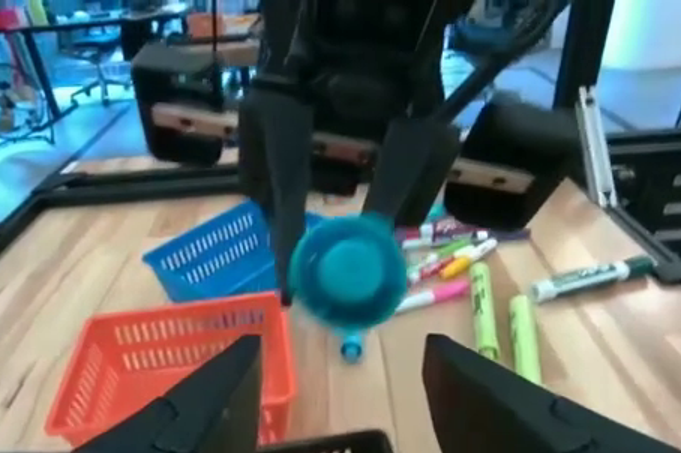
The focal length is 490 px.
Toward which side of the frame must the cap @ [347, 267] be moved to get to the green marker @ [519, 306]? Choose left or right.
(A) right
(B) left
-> (A)
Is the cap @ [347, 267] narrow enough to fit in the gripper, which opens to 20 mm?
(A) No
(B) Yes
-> (A)
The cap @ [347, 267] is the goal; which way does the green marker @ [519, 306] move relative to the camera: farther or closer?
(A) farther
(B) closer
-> (B)
